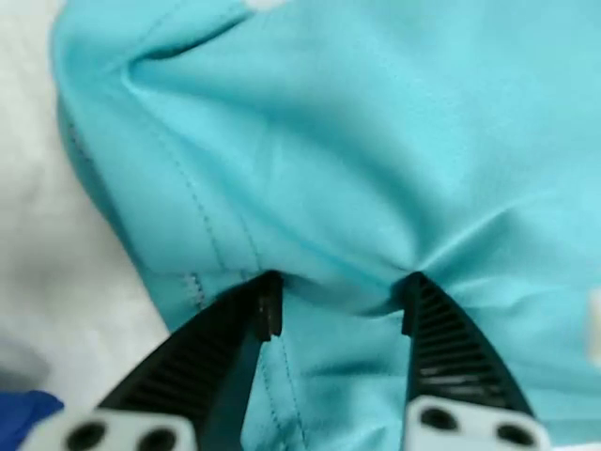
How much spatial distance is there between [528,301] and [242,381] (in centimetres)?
9.0

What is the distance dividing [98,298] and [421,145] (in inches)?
3.91

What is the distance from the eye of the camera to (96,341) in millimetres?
127

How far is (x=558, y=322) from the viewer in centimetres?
13.3

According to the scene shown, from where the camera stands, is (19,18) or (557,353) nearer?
(19,18)

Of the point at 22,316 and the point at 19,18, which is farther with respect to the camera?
the point at 22,316

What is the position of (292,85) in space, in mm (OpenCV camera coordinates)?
(-2, -35, 105)

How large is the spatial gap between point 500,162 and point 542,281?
0.040m

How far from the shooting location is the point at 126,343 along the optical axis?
0.420ft

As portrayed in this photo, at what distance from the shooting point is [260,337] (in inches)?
4.63

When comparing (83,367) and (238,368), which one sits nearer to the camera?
(238,368)

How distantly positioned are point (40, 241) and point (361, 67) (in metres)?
0.095

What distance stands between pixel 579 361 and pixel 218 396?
118 mm

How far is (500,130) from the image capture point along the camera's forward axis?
0.113 meters

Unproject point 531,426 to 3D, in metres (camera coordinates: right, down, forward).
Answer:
(0.039, 0.034, 0.071)

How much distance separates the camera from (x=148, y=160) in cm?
10.8

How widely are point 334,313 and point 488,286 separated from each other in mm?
47

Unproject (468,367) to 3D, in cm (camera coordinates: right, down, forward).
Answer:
(3.4, 2.9, 8.7)

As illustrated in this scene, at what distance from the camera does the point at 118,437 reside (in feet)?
0.232

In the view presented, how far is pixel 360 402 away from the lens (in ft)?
0.465

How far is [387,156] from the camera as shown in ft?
0.371
